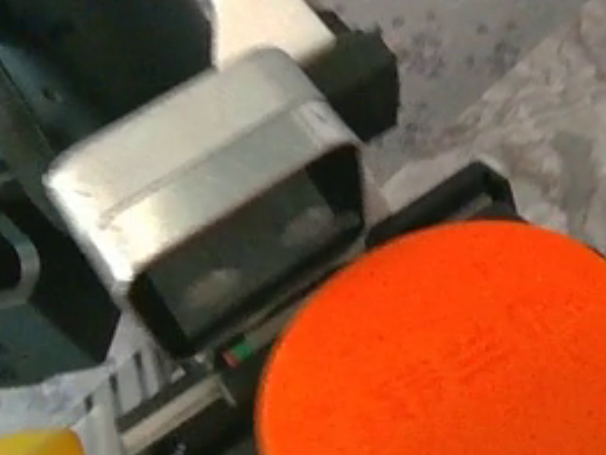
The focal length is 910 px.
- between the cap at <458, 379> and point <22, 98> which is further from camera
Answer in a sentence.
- Point <22, 98> is deeper.
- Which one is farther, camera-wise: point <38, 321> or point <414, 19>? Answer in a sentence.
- Point <414, 19>, it's more distant.
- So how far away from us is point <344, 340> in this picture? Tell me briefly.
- Maybe 11.8 centimeters.
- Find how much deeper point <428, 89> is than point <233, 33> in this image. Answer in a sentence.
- It's 69.2 centimeters deeper.
